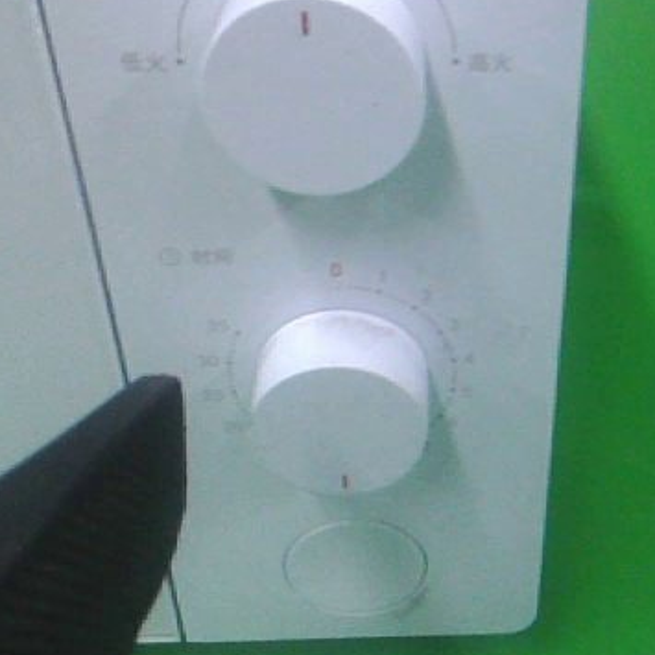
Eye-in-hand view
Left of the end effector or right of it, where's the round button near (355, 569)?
left

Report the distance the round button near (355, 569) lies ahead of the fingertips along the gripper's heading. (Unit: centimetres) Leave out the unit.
8.7

